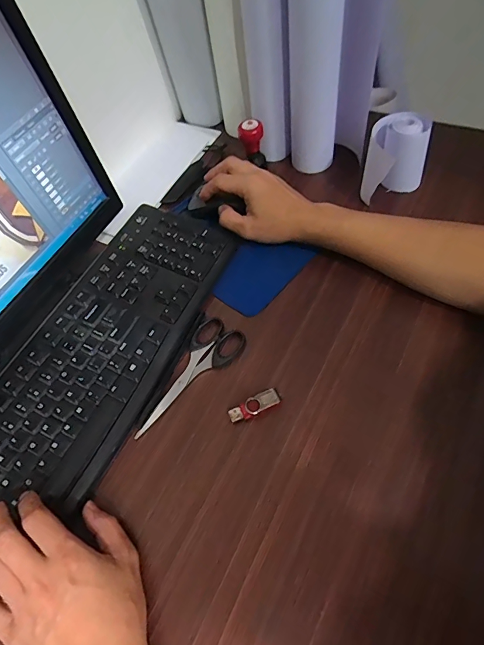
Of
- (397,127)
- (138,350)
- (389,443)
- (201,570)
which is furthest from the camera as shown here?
(397,127)

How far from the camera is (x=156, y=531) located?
36.5cm

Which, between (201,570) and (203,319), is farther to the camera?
(203,319)

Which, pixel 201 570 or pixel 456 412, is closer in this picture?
pixel 201 570

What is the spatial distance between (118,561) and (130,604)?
33 mm

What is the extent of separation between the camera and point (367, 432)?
40.2 centimetres

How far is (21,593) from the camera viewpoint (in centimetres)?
29.5

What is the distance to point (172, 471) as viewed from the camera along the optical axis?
15.36 inches

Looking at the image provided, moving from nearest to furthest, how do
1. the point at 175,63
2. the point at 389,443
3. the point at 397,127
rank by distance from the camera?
the point at 389,443 → the point at 397,127 → the point at 175,63

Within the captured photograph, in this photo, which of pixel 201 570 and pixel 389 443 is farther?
pixel 389 443

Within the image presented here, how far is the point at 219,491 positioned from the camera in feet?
1.249

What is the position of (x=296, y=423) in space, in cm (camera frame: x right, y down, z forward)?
(5.4, 9.9, 40.3)

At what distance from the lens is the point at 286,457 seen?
389 mm

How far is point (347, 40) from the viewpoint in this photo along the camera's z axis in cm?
46.3

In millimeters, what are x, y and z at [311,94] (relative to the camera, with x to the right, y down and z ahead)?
(90, -294, 529)

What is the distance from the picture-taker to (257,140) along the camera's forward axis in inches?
21.89

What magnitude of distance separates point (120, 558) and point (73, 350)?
0.702ft

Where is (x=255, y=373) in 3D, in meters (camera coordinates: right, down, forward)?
(0.014, 0.055, 0.437)

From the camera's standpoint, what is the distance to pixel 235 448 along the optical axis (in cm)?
39.5

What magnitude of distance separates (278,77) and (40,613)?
591 millimetres

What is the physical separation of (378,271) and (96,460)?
1.196 feet

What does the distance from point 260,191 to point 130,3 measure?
32.9cm
